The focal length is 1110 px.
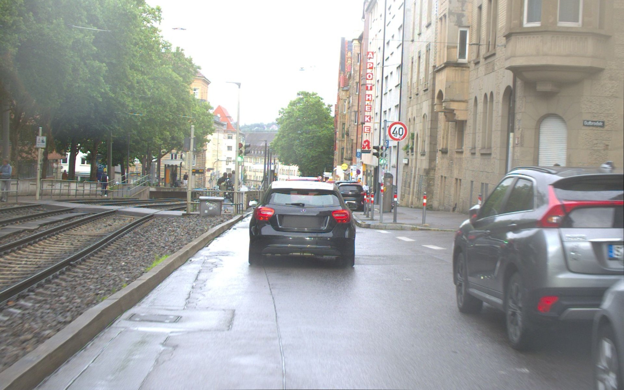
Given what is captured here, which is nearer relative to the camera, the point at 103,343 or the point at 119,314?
the point at 103,343

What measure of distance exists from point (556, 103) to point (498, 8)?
8.49 metres

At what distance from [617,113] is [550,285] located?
22.8m

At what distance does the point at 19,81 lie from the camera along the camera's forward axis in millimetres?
64018

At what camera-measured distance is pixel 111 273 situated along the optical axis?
16.5 meters

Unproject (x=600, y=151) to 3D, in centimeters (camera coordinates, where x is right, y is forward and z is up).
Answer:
(808, 3095, 110)

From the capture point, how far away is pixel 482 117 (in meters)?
41.9

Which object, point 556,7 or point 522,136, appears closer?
point 556,7

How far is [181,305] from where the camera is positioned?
12.8m

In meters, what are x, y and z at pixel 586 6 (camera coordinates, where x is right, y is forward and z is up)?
(7.63, 30.70, 5.04)

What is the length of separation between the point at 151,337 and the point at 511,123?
2703 cm

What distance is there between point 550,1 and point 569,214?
2272cm

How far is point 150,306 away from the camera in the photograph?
12526 millimetres

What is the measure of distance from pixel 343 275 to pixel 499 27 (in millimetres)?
23733

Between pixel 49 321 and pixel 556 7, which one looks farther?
pixel 556 7

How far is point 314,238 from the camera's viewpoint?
17464 millimetres

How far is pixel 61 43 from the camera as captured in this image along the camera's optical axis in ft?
182

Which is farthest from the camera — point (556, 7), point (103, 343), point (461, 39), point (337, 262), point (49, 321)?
point (461, 39)

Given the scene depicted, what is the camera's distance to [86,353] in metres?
9.29

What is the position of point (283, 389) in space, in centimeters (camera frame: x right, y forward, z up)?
(-18, 790, -140)

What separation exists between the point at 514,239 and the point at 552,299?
97cm

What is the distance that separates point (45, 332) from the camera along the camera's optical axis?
32.3ft

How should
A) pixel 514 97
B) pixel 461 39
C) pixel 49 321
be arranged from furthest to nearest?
1. pixel 461 39
2. pixel 514 97
3. pixel 49 321
